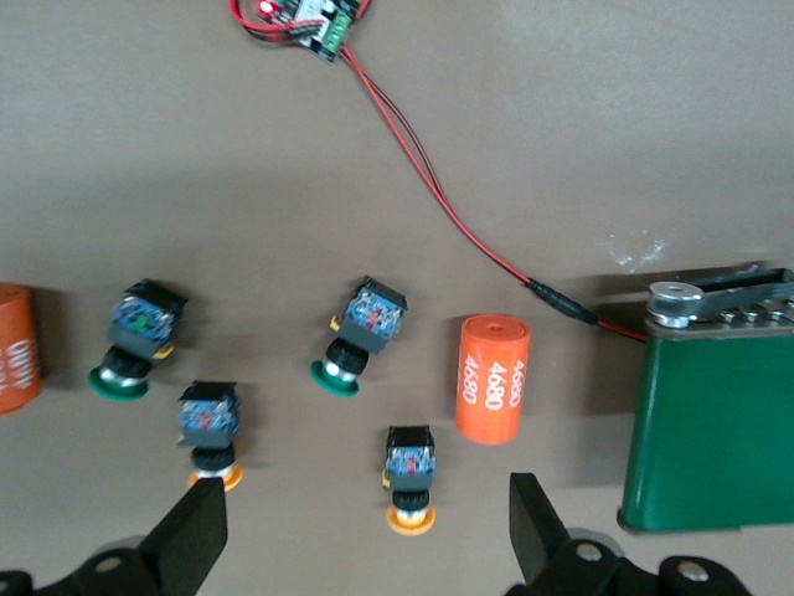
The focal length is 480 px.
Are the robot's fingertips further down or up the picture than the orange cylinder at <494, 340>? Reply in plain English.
The robot's fingertips are further down in the picture.

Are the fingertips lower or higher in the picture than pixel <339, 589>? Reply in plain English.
In the picture, the fingertips appear higher than pixel <339, 589>.

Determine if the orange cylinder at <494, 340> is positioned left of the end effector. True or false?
false

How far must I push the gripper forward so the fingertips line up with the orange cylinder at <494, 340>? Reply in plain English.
The approach depth from the fingertips to the orange cylinder at <494, 340> is about 0.146 m.

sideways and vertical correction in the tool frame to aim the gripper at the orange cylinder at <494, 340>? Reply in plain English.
Aligning the claw with the orange cylinder at <494, 340> in gripper coordinates takes 0.070 m to the right and 0.026 m up.

